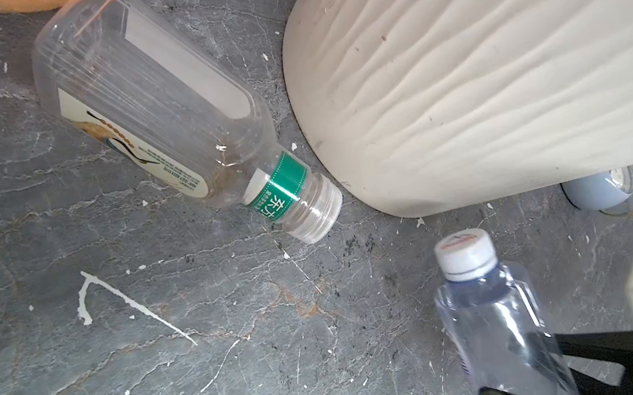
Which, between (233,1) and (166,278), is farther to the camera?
(233,1)

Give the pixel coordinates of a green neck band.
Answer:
[285, 182]

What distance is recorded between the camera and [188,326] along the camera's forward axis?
0.632ft

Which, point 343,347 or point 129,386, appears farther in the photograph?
point 343,347

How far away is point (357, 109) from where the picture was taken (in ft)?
0.716

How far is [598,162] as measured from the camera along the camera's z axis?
18.0cm

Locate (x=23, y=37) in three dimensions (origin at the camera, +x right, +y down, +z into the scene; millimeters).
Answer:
(-160, -81, 191)

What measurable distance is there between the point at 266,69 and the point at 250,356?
193mm

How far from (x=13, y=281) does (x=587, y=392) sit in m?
0.329

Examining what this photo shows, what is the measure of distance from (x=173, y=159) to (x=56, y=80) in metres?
0.056

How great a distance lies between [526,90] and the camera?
0.508 ft

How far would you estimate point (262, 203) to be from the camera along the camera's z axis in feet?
0.652

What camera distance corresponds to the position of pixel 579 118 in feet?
0.510

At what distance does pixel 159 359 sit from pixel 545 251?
1.381 ft

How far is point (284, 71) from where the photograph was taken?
27.5cm

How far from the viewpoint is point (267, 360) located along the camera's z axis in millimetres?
211

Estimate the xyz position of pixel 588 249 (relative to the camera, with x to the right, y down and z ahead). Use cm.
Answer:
(35.8, 6.5, 46.8)

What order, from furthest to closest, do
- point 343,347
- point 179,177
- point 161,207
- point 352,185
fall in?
point 352,185 > point 343,347 > point 161,207 > point 179,177
